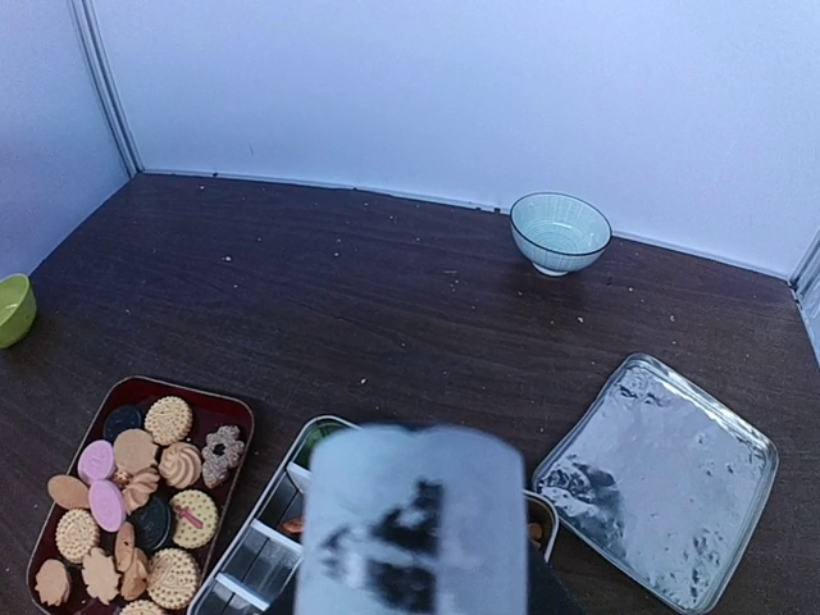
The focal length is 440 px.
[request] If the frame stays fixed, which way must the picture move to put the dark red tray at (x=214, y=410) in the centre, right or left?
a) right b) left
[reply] a)
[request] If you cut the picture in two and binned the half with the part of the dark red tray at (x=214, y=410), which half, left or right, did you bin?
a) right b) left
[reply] b)
